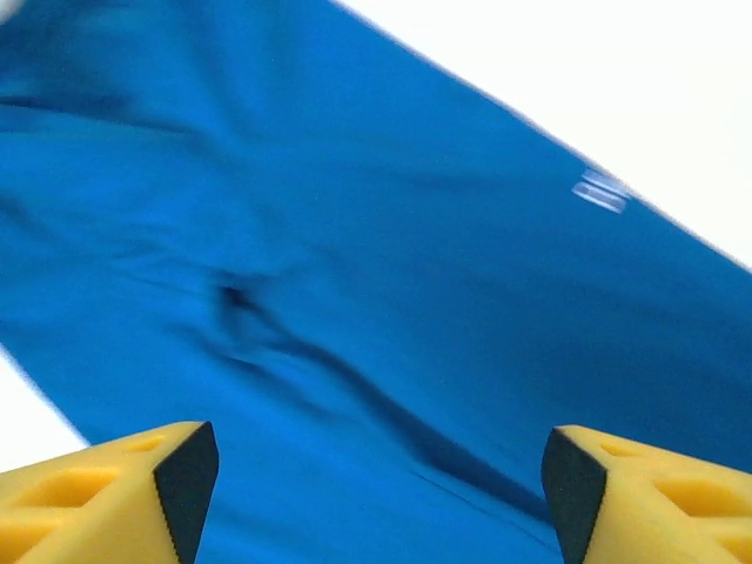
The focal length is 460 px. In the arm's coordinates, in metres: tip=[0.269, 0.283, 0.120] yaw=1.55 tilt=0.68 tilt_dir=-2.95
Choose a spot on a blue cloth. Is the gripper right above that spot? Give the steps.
Blue cloth: pixel (376, 295)
Where the gripper would land: (419, 409)
Offset right in the image ≈ -0.019 m
Offset up in the image ≈ 0.049 m
Image right, in the arm's axes = (cos(yaw), sin(yaw)) = (cos(1.55), sin(1.55)) = (0.021, 1.000)
Image up, in the arm's axes = (-sin(yaw), cos(yaw)) = (-1.000, 0.021)
Move = offset right · image right + offset up · image up = -0.019 · (0.021, 1.000) + 0.049 · (-1.000, 0.021) = (-0.049, -0.018) m
Target = tip + move = (0.269, 0.283) + (-0.049, -0.018) = (0.220, 0.265) m
Distance to move = √((-0.049)² + (-0.018)²) = 0.052 m
Lined up (within 0.02 m)? 0.052 ≥ 0.02, so no
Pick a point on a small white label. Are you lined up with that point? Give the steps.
Small white label: pixel (602, 189)
Where the gripper would land: (419, 409)
Offset right in the image ≈ 0.078 m
Offset up in the image ≈ 0.092 m
Image right, in the arm's axes = (cos(yaw), sin(yaw)) = (cos(1.55), sin(1.55)) = (0.021, 1.000)
Image up, in the arm's axes = (-sin(yaw), cos(yaw)) = (-1.000, 0.021)
Move = offset right · image right + offset up · image up = 0.078 · (0.021, 1.000) + 0.092 · (-1.000, 0.021) = (-0.090, 0.080) m
Target = tip + move = (0.269, 0.283) + (-0.090, 0.080) = (0.179, 0.363) m
Distance to move = √((-0.090)² + 0.080²) = 0.120 m
Lined up (within 0.02 m)? 0.120 ≥ 0.02, so no
